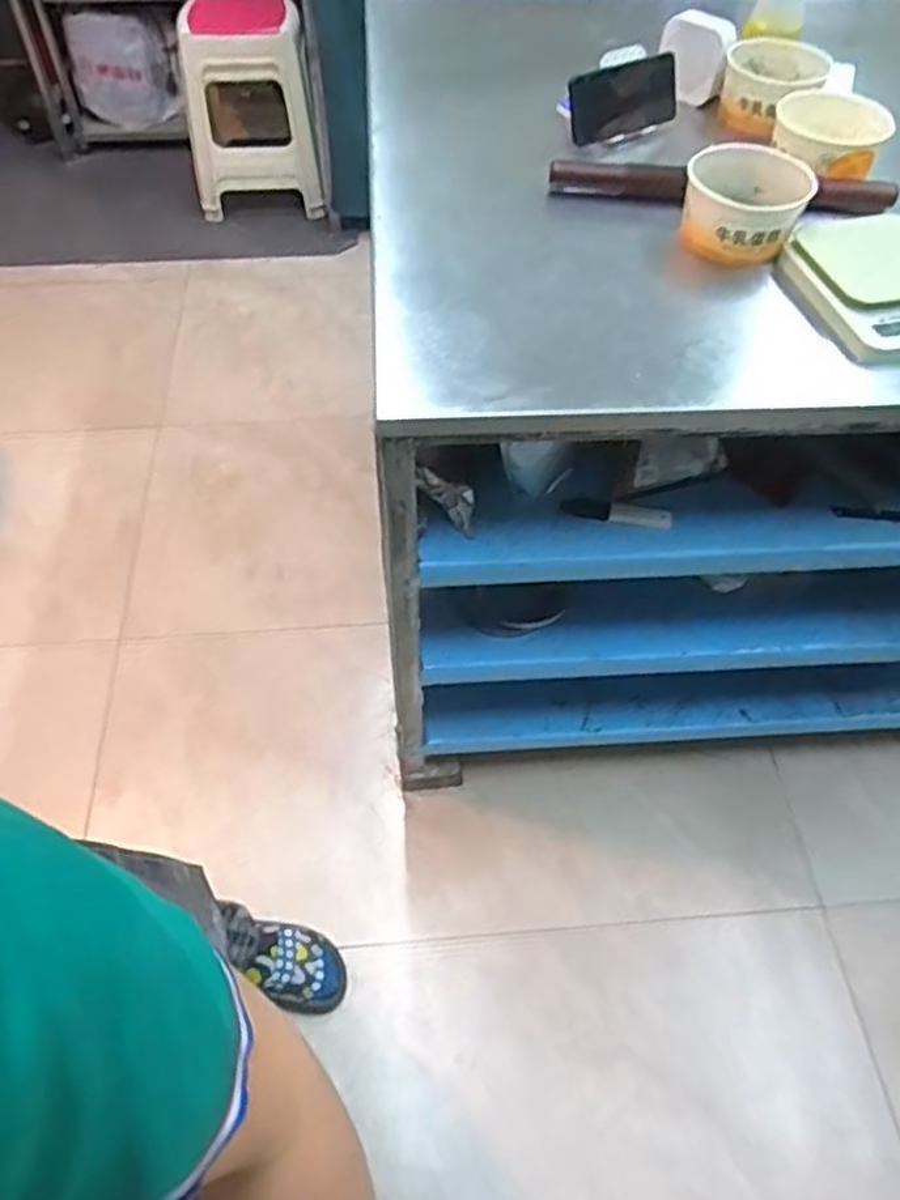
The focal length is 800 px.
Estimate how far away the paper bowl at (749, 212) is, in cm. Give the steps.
Edges: (684, 194), (816, 194)
Real size across the line of sight ≈ 14.6 cm
Size in the image = 816 - 684 = 132 px
Distance = focal length · real size / size in the image = 800 · 14.6 / 132 = 88.5 cm
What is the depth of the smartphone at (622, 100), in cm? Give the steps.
Edges: (569, 113), (676, 87)
Real size across the line of sight ≈ 13.7 cm
Size in the image = √((676 - 569)² + (113 - 87)²) = 110 px
Distance = focal length · real size / size in the image = 800 · 13.7 / 110 = 99.6 cm
